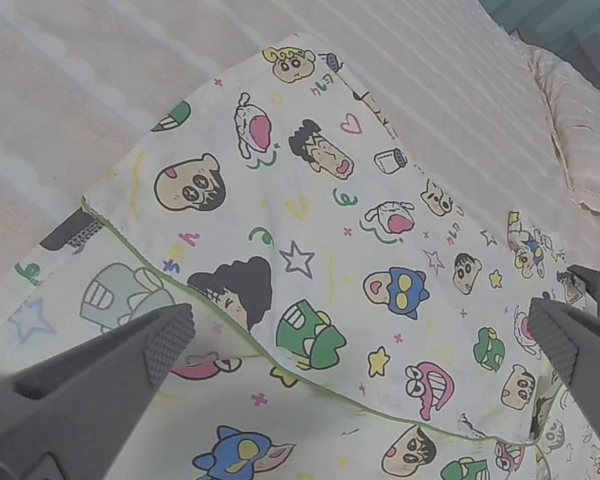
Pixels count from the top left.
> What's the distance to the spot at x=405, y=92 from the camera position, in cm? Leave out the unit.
41.1
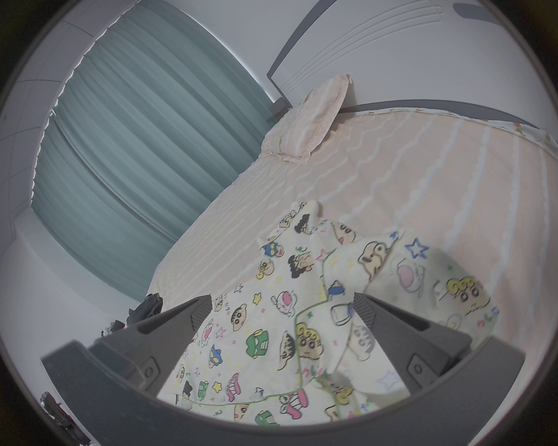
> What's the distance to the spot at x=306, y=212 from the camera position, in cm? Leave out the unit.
30.3
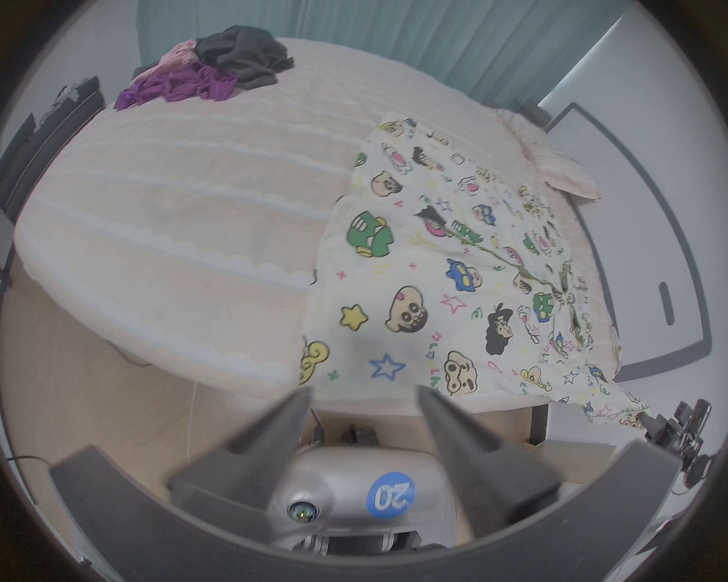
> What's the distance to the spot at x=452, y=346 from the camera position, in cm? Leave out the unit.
17.7
